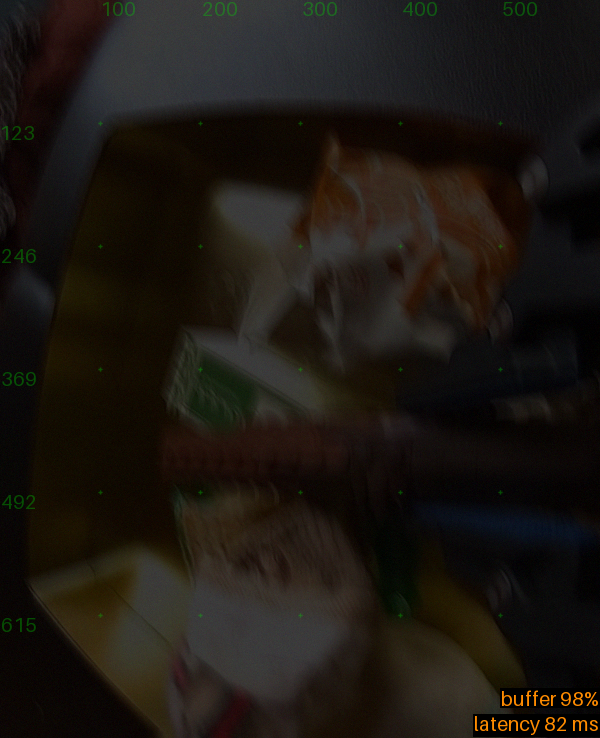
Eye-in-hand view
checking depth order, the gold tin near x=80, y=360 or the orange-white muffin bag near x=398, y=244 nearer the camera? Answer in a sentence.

It's the orange-white muffin bag.

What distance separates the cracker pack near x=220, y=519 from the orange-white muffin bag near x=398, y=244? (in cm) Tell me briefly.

Around 12.7 centimeters.

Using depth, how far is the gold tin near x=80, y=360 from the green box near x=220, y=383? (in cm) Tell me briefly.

Estimated: 10.8 centimeters.

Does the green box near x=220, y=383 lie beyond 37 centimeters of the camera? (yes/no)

no

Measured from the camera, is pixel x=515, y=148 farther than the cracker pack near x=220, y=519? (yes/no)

no

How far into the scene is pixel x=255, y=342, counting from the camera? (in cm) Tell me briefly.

Maybe 15.5 centimeters.

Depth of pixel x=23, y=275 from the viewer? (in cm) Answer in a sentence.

It's about 35.0 centimeters away.

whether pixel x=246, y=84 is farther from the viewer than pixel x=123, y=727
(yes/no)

no

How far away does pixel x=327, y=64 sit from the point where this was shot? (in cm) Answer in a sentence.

That's 20.2 centimeters.

